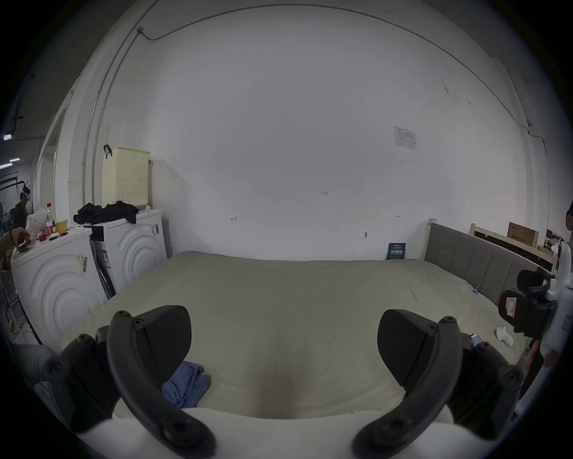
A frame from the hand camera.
Measured from the camera, is the spot at <404, 324> farther than the spot at <231, 184>? True or false? False.
Tell me the distance from the viewpoint to the spot at <203, 212>. [cm] Answer in a sentence. The camera sees the spot at <203, 212> at a depth of 118.5 centimetres.
Let me know the depth of the spot at <175, 123>. [cm] Answer in a sentence. In camera coordinates, the spot at <175, 123> has a depth of 102.4 centimetres.
Give the depth of the spot at <154, 179> relative to the camera. [cm] Answer in a sentence. The spot at <154, 179> appears at a camera distance of 113.7 centimetres.
Could you estimate how far the spot at <217, 188> is from the camera? [cm] Answer in a sentence. Looking through the camera, the spot at <217, 188> is about 114.1 centimetres away.
The spot at <294, 203> — depth? [cm] Answer in a sentence. The distance between the lens and the spot at <294, 203> is 114.3 centimetres.
Based on this photo, what's the distance between the spot at <154, 179> and the spot at <294, 203>? [cm] Answer in a sentence. As the crow flies, the spot at <154, 179> to the spot at <294, 203> is 123.2 centimetres.
